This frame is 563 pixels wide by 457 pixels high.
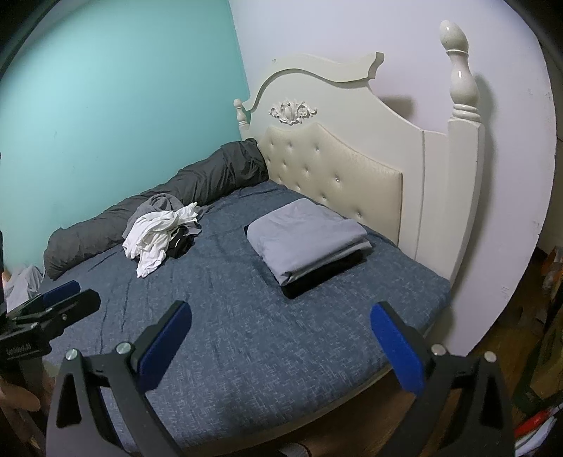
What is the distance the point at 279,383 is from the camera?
324 mm

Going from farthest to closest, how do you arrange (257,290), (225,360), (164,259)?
1. (164,259)
2. (257,290)
3. (225,360)

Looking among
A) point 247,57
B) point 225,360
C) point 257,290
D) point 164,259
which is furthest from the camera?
point 247,57

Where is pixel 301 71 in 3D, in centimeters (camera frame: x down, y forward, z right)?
(-56.8, 55.7, 6.7)

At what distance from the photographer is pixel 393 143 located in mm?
424

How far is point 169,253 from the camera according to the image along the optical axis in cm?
82.3

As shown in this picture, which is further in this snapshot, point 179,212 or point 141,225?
point 179,212

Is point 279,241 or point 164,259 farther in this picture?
point 164,259

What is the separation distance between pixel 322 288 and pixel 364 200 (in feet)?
0.962

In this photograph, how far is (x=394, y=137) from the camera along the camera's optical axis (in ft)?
1.351

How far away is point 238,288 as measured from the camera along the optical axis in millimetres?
582

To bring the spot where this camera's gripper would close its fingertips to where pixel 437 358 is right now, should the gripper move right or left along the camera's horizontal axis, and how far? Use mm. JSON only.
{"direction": "right", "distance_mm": 63}

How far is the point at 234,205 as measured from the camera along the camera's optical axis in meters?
1.084

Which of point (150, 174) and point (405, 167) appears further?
point (150, 174)

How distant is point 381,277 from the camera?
17.95 inches

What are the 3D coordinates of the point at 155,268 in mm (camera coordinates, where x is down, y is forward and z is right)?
(118, 758, -513)

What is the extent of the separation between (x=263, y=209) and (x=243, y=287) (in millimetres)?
455

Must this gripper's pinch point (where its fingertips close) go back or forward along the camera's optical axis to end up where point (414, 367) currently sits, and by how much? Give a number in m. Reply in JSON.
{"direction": "back", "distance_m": 0.065}

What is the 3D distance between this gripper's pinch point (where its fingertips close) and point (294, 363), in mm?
297

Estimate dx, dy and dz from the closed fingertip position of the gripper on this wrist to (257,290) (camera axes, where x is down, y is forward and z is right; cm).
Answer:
(9.7, 42.4, -6.6)

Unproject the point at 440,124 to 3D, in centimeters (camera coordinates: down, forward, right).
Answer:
(-27.1, 34.6, 37.5)

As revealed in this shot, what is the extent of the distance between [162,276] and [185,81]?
126.2 centimetres

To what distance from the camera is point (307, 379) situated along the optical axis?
32.0 centimetres

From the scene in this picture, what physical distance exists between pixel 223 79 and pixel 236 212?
1008 mm

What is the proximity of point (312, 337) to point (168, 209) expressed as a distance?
1023 millimetres

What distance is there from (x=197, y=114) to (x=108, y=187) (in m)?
0.802

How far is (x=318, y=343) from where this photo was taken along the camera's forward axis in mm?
377
